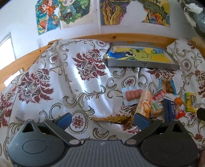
### Seen from the camera, which is farther off, the spot at 142,67 or the long orange-and-white packet at 144,102?
The spot at 142,67 sits farther back.

### Depth reading at the grey tray at 141,65?
Estimated at 409 millimeters.

### The wooden rail at 115,36 is it farther from camera than the gold wrapper at 112,119?
Yes

### Tell me the distance from the viewpoint to the cartoon drawing at 139,54.
Its depth is about 537 millimeters.

### Please report the distance between the lens and the patterned cloth at 78,82.
It's about 334 millimeters away.

### Tell me how far into the scene the spot at 93,86 sits, measured from the camera.
The depth is 368 millimeters.

### Which of the spot at 146,131 and the spot at 182,70 is the camera farther from?
My answer is the spot at 182,70.

